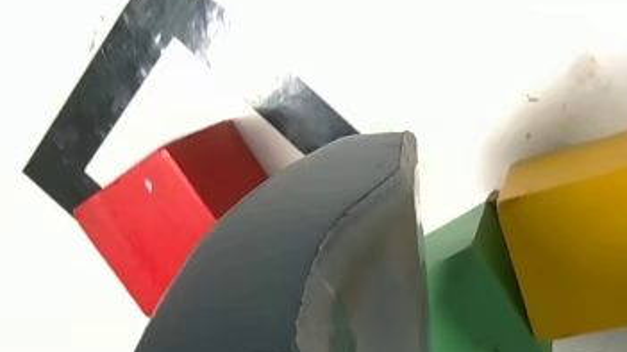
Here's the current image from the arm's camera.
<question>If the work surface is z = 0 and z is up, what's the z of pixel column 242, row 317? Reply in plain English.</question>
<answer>Relative to the work surface, the height of pixel column 242, row 317 is 13.9 cm.</answer>
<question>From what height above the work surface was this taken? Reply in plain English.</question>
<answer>The lens's height over the work surface is 20.7 cm.</answer>
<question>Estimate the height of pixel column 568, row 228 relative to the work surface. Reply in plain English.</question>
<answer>Relative to the work surface, the height of pixel column 568, row 228 is 4.0 cm.</answer>
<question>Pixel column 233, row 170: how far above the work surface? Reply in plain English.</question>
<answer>Measured up from the work surface, pixel column 233, row 170 is at 1.6 cm.</answer>
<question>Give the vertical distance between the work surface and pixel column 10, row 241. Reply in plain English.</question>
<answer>Pixel column 10, row 241 is 0.0 cm above the work surface.</answer>
